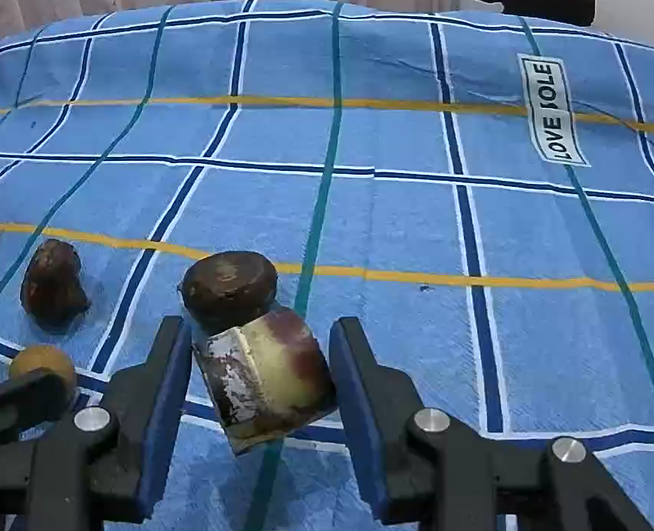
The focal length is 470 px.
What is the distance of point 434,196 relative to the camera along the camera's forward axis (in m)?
0.25

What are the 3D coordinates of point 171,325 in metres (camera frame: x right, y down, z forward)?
(-0.038, 0.015, 0.110)

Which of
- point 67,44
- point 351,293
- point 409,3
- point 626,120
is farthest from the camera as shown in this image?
point 409,3

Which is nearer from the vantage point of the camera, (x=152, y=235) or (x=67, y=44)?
(x=152, y=235)

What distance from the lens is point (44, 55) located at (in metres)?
0.36

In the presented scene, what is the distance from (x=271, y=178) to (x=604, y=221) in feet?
0.64

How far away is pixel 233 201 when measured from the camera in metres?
0.25

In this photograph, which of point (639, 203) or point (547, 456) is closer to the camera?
point (547, 456)

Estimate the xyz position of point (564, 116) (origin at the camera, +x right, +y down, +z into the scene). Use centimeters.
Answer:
(17.3, -9.9, 29.3)

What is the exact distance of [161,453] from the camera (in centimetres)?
8.0

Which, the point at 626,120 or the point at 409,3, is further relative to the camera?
the point at 409,3

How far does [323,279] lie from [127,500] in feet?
0.49

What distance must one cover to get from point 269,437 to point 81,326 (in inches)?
4.73

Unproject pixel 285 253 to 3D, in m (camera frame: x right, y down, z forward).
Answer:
(-0.019, -0.006, 0.221)

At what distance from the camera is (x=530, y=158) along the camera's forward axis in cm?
27.5

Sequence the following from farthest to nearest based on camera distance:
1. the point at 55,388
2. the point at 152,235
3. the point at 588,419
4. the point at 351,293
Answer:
the point at 152,235, the point at 351,293, the point at 588,419, the point at 55,388

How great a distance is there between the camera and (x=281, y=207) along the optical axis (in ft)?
0.81

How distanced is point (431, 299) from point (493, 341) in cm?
3.3

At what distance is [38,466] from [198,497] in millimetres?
88

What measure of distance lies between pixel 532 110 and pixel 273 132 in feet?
0.60

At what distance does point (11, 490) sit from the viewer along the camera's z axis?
2.27 inches

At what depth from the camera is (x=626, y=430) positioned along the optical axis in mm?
142

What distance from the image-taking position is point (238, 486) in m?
0.14
